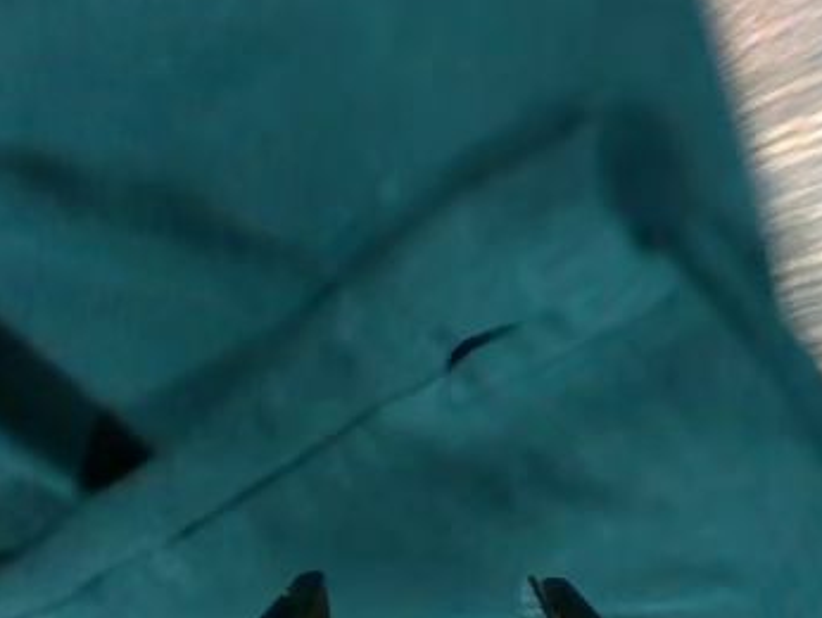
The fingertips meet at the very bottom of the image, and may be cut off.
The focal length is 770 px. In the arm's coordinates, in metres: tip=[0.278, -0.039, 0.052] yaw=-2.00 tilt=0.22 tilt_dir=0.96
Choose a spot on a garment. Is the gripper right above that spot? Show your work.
Garment: at (231, 281)
Spot straight below the gripper: (512, 390)
Error right in the image: about -0.059 m
Error up in the image: about 0.016 m
Image right, in the arm's axes = (cos(yaw), sin(yaw)) = (cos(-2.00), sin(-2.00)) = (-0.416, -0.909)
Image up, in the arm's axes = (-sin(yaw), cos(yaw)) = (0.909, -0.416)
Move = error right * image right + error up * image up = -0.059 * (-0.416, -0.909) + 0.016 * (0.909, -0.416) = (0.039, 0.047) m
Target = tip + move = (0.278, -0.039) + (0.039, 0.047) = (0.317, 0.008) m
Distance to move = sqrt(0.039^2 + 0.047^2) = 0.061 m
Lined up (within 0.02 m)? 0.061 >= 0.02, so no
